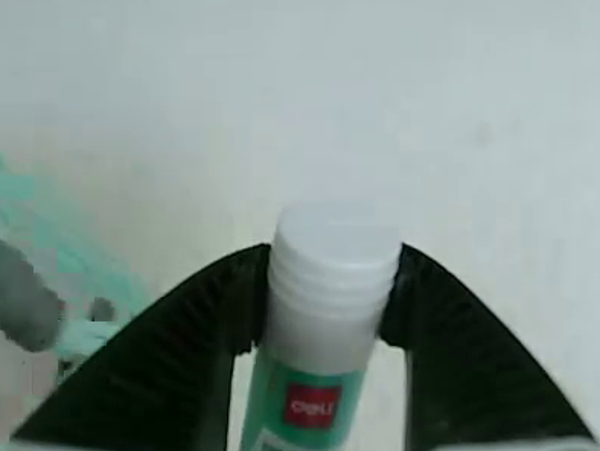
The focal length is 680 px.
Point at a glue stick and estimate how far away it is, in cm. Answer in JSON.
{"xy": [334, 258], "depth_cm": 12.0}
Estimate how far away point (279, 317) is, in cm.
12.7
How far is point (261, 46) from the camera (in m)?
0.408
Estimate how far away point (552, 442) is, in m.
0.082
